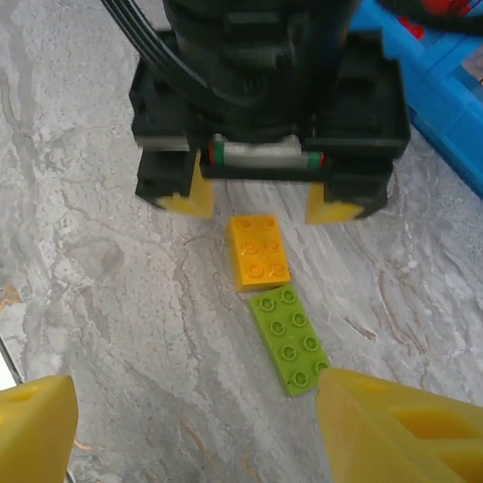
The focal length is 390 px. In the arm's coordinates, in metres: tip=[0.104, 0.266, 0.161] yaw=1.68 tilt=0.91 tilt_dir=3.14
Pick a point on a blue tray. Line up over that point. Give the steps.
Blue tray: pixel (462, 120)
Spot straight below the gripper: (158, 416)
Gap right in the image ≈ 0.222 m
Gap up in the image ≈ 0.202 m
Image right, in the arm's axes = (cos(yaw), sin(yaw)) = (cos(1.68), sin(1.68)) = (-0.109, 0.994)
Image up, in the arm's axes = (-sin(yaw), cos(yaw)) = (-0.994, -0.109)
Move = gap right · image right + gap up · image up = 0.222 · (-0.109, 0.994) + 0.202 · (-0.994, -0.109) = (-0.225, 0.199) m
New position = tip + move = (0.104, 0.266) + (-0.225, 0.199) = (-0.121, 0.465) m
Length of the move = √((-0.225)² + 0.199²) = 0.300 m
Lined up before moving (within 0.02 m)? 0.300 ≥ 0.02, so no
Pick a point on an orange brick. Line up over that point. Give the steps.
Orange brick: pixel (261, 267)
Spot straight below the gripper: (158, 416)
Gap right in the image ≈ 0.061 m
Gap up in the image ≈ 0.086 m
Image right, in the arm's axes = (cos(yaw), sin(yaw)) = (cos(1.68), sin(1.68)) = (-0.109, 0.994)
Image up, in the arm's axes = (-sin(yaw), cos(yaw)) = (-0.994, -0.109)
Move = gap right · image right + gap up · image up = 0.061 · (-0.109, 0.994) + 0.086 · (-0.994, -0.109) = (-0.092, 0.051) m
New position = tip + move = (0.104, 0.266) + (-0.092, 0.051) = (0.012, 0.317) m
Length of the move = √((-0.092)² + 0.051²) = 0.105 m
Lined up before moving (within 0.02 m)? 0.105 ≥ 0.02, so no
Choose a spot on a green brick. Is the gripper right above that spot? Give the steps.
Green brick: pixel (298, 357)
Spot straight below the gripper: (158, 416)
Gap right in the image ≈ 0.084 m
Gap up in the image ≈ 0.032 m
Image right, in the arm's axes = (cos(yaw), sin(yaw)) = (cos(1.68), sin(1.68)) = (-0.109, 0.994)
Image up, in the arm's axes = (-sin(yaw), cos(yaw)) = (-0.994, -0.109)
Move = gap right · image right + gap up · image up = 0.084 · (-0.109, 0.994) + 0.032 · (-0.994, -0.109) = (-0.041, 0.080) m
New position = tip + move = (0.104, 0.266) + (-0.041, 0.080) = (0.063, 0.346) m
Length of the move = √((-0.041)² + 0.080²) = 0.090 m
Lined up (within 0.02 m)? 0.090 ≥ 0.02, so no
